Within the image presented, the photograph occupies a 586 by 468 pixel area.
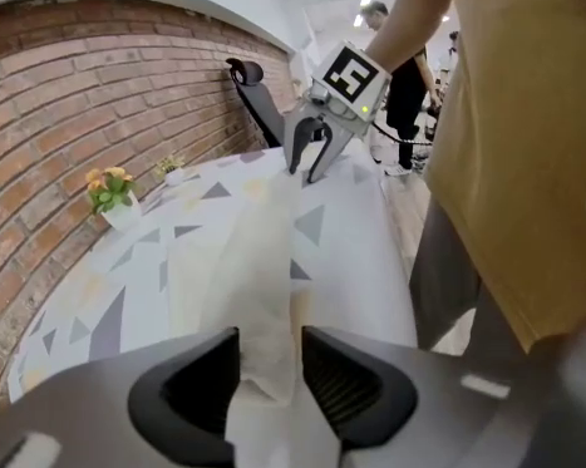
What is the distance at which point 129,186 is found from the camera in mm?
306

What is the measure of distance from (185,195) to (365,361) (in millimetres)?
459

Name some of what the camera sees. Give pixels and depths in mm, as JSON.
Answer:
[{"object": "cloth", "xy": [267, 294], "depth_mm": 149}]

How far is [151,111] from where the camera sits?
0.449m

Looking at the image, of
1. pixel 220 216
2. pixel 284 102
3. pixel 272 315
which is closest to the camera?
pixel 272 315

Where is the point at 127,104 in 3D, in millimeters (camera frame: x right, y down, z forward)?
(-475, -390, 367)

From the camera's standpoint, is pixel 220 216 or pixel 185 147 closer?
pixel 220 216

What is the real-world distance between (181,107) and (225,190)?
1.753ft

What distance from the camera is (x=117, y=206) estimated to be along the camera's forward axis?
28.0cm

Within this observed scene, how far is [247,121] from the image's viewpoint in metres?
1.074

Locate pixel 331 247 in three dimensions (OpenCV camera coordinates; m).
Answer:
(0.040, 0.014, 0.192)

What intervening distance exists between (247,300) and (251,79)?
113.1 cm

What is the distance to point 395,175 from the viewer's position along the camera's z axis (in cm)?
166.2

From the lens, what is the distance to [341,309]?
141 millimetres

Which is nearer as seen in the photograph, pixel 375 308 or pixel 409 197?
pixel 375 308

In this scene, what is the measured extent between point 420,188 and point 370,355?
1779 millimetres

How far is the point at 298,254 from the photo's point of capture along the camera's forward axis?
0.638 ft

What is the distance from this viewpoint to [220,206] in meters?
0.312
